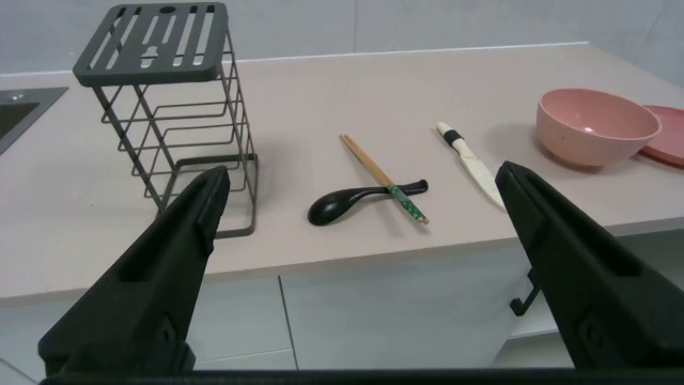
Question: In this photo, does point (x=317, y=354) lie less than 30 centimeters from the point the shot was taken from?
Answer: no

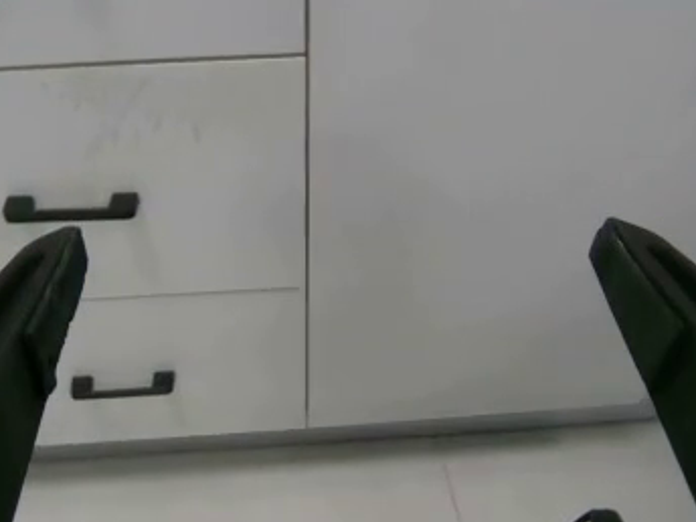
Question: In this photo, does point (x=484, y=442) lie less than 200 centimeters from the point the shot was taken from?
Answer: yes

